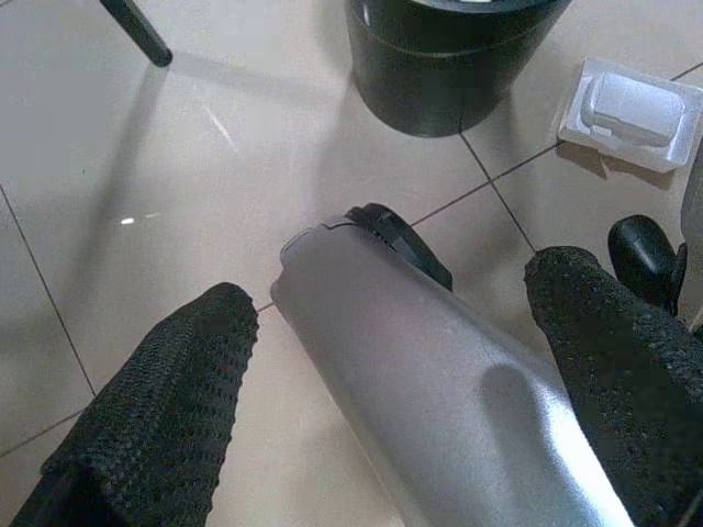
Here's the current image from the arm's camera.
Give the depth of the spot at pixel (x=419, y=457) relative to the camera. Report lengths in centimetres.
About 12.1 cm
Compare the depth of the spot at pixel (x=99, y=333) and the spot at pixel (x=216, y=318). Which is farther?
The spot at pixel (x=99, y=333)
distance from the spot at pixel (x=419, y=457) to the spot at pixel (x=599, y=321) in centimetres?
About 6.6 cm
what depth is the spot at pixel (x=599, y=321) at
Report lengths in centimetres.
About 7.7 cm
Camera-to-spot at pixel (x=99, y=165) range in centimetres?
About 61.1 cm
